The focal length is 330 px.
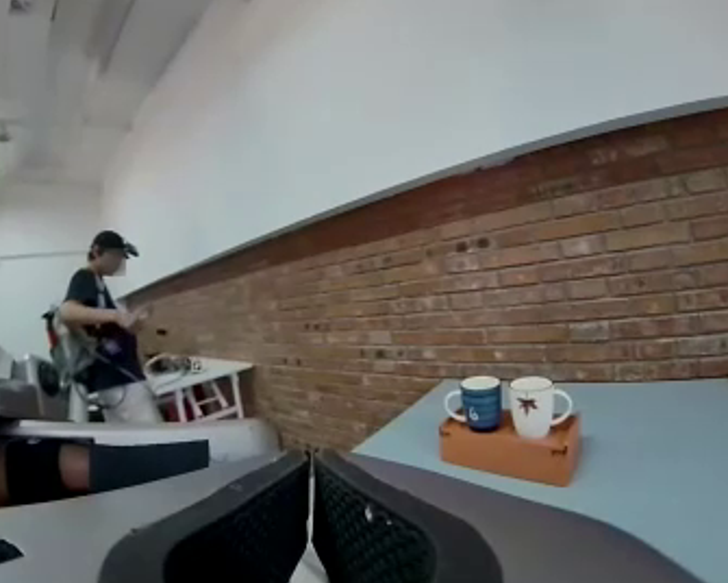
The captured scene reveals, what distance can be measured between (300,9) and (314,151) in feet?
2.24

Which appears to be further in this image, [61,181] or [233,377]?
[61,181]

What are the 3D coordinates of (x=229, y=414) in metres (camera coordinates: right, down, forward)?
(-0.752, 0.706, 1.703)

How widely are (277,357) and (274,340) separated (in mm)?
97

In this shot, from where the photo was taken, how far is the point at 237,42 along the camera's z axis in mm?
1445

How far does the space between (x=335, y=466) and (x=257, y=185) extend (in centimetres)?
153.7

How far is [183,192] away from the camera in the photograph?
1949mm

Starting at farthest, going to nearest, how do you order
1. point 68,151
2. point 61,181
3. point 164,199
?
point 61,181
point 68,151
point 164,199

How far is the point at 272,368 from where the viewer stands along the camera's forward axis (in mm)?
1732

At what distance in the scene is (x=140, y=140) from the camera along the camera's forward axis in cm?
249.8

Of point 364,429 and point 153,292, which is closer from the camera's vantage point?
point 364,429

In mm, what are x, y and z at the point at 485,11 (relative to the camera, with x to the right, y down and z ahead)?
(368, -779, 758)

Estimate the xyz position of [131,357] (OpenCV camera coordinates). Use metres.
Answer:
(-1.072, 0.313, 1.285)

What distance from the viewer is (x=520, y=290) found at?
0.96 metres

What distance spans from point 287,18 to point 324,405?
1806 millimetres

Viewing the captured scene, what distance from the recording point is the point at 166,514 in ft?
0.20

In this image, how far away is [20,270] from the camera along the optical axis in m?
2.68

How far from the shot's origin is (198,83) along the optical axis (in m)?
1.73

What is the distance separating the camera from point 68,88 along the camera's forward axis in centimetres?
182.4

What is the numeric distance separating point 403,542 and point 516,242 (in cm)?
101.1

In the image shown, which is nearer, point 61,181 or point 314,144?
point 314,144

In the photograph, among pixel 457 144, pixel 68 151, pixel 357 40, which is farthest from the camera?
pixel 68 151

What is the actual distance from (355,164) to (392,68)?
34.0 centimetres
